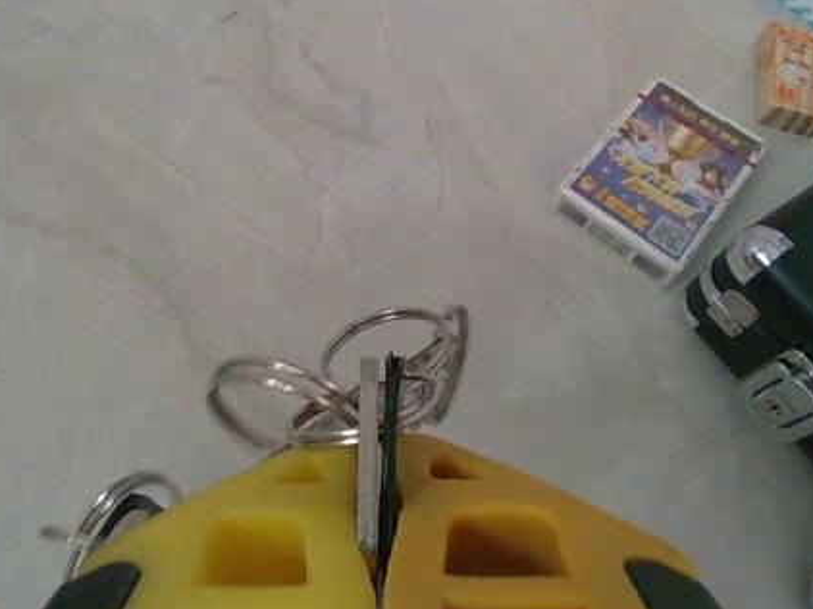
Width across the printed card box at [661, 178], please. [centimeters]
Roughly 5.9 cm
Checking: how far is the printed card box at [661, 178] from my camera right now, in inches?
Roughly 12.8 in
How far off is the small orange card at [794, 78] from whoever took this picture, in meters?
Roughly 0.368 m
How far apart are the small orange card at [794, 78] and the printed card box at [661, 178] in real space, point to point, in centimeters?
Roughly 10.6 cm
